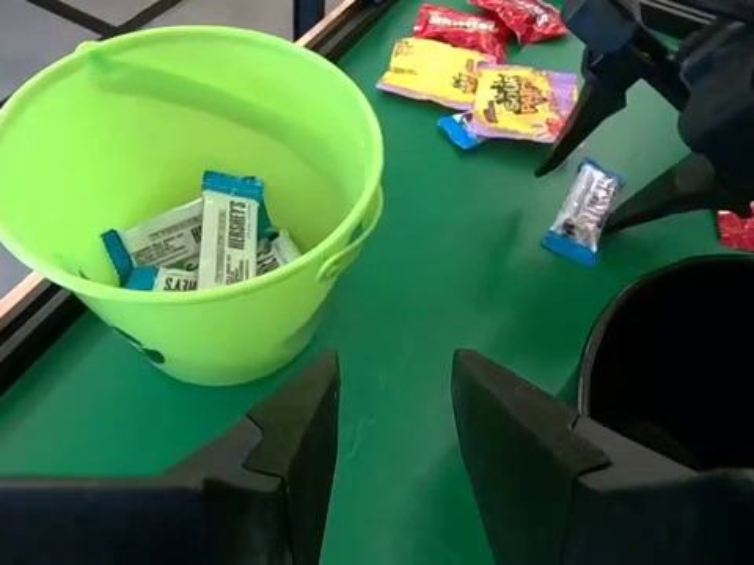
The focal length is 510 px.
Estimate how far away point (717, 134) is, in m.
0.217
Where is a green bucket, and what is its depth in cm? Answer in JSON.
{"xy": [172, 102], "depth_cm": 24.9}
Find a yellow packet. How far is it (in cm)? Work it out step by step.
Location: (434, 71)
Edge pixels: (389, 61), (476, 82)
Apparent size = sqrt((476 - 389)^2 + (82 - 61)^2) = 89 px
Real size ≈ 7.0 cm
Depth = focal length * real size / apparent size = 510 * 7.0 / 89 = 40.1 cm
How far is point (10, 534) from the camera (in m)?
0.036
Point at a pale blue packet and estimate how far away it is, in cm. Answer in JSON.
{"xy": [569, 240], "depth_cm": 31.8}
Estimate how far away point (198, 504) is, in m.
0.035
